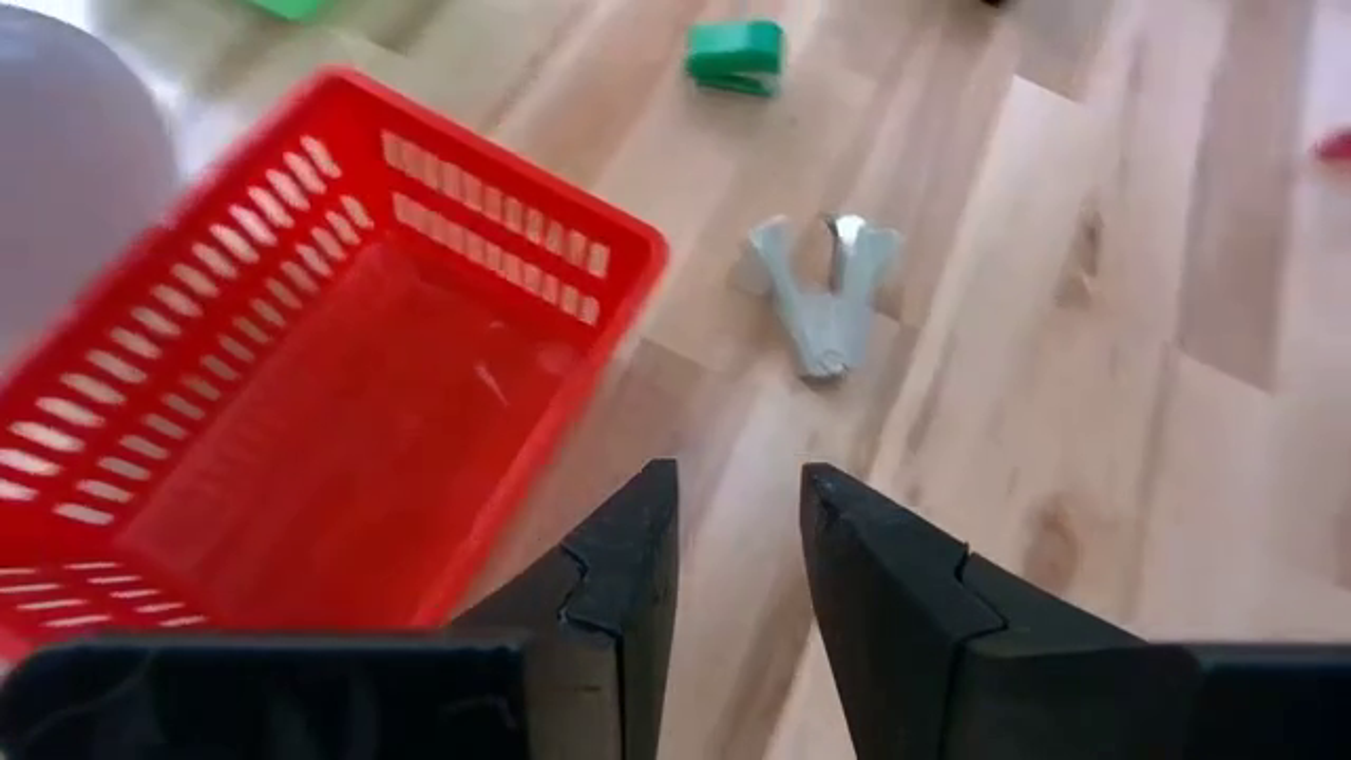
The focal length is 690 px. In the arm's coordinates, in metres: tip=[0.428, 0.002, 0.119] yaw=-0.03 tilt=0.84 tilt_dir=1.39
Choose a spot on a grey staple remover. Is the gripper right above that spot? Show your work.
Grey staple remover: at (820, 296)
Where the gripper would land: (656, 614)
Offset right in the image ~ 0.058 m
Offset up in the image ~ 0.114 m
Image right, in the arm's axes = (cos(yaw), sin(yaw)) = (cos(-0.03), sin(-0.03)) = (1.000, -0.030)
Image up, in the arm's axes = (-sin(yaw), cos(yaw)) = (0.030, 1.000)
Move = offset right * image right + offset up * image up = 0.058 * (1.000, -0.030) + 0.114 * (0.030, 1.000) = (0.061, 0.112) m
New position = tip + move = (0.428, 0.002) + (0.061, 0.112) = (0.489, 0.114) m
Distance to move = sqrt(0.061**2 + 0.112**2) = 0.128 m
Lined up (within 0.02 m)? 0.128 >= 0.02, so no
